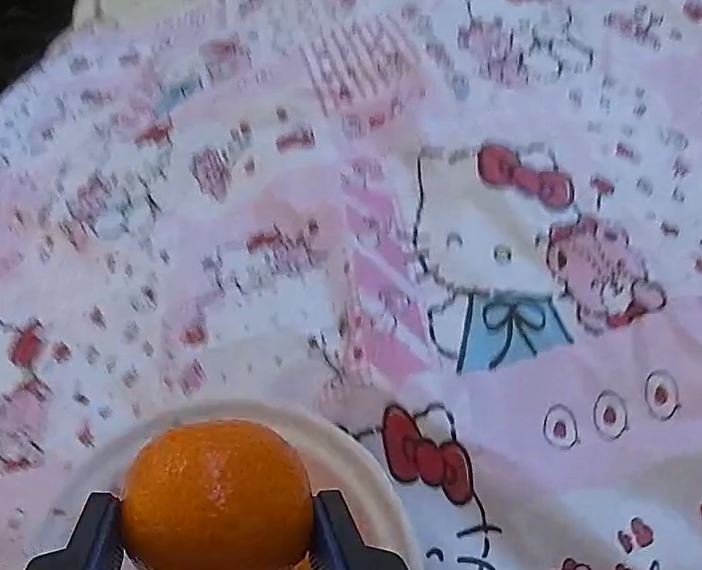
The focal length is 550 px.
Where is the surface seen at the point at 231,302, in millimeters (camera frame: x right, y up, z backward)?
(-64, -9, -293)

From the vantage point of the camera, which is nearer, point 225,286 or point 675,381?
point 675,381

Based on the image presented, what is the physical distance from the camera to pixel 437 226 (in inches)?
10.96

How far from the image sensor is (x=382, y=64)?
37.6 centimetres

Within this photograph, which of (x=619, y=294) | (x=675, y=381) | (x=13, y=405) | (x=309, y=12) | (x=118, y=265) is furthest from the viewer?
(x=309, y=12)

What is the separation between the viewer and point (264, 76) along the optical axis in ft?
1.39

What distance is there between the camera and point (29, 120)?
50.1cm

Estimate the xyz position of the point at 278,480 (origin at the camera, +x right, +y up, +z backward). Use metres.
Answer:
(-0.014, -0.038, -0.103)

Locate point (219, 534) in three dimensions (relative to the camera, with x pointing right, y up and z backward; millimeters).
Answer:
(-24, -47, -95)

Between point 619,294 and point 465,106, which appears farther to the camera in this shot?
point 465,106

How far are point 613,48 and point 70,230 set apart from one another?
41.6 centimetres

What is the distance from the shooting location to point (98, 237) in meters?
0.37

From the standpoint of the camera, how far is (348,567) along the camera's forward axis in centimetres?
8.5

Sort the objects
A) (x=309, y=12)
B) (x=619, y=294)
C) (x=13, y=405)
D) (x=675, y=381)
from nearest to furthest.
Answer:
(x=675, y=381) → (x=619, y=294) → (x=13, y=405) → (x=309, y=12)

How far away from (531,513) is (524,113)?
0.720ft

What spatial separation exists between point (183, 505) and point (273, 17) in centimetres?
52.5

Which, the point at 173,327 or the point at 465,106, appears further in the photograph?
the point at 465,106

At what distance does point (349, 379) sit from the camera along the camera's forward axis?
23.5 centimetres

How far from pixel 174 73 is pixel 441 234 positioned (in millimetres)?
365

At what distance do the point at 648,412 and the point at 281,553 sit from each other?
6.21 inches

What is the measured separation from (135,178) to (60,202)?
0.239ft

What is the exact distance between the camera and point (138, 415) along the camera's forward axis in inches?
10.46

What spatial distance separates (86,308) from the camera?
32.5 centimetres
